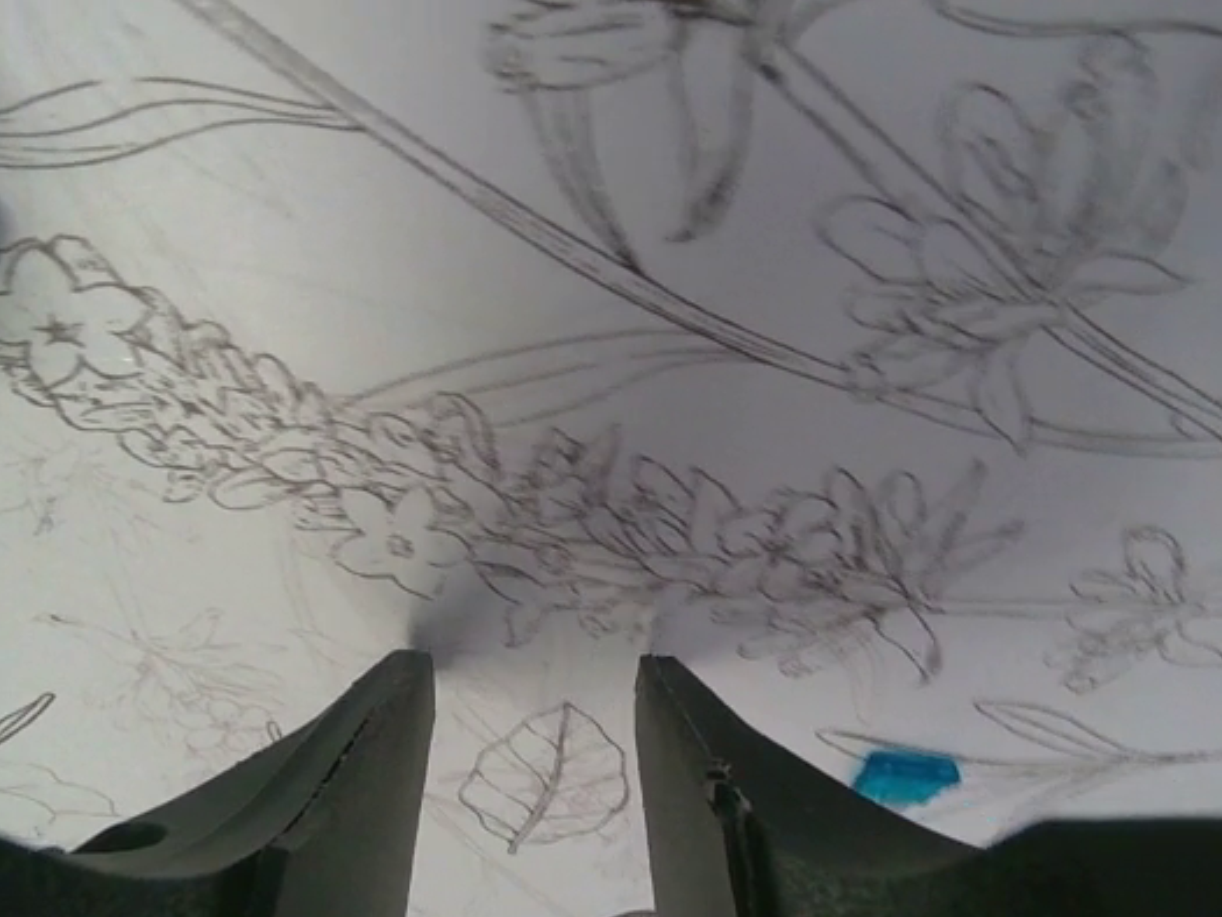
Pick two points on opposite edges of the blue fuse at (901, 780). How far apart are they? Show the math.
Real span ≈ 2.0 cm
Edges: (858, 777), (955, 785)
Span in the image = √((955 - 858)² + (785 - 777)²) = 97 px
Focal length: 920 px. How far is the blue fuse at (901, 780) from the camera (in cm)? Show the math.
Depth = focal length × real span / span in the image = 920 × 2.0 / 97 = 19.0 cm
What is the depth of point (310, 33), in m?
0.090
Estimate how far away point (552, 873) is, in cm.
20.3
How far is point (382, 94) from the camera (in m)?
0.094
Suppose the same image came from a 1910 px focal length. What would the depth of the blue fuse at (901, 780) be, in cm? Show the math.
Depth = focal length × real span / span in the image = 1910 × 2.0 / 97 = 39.4 cm
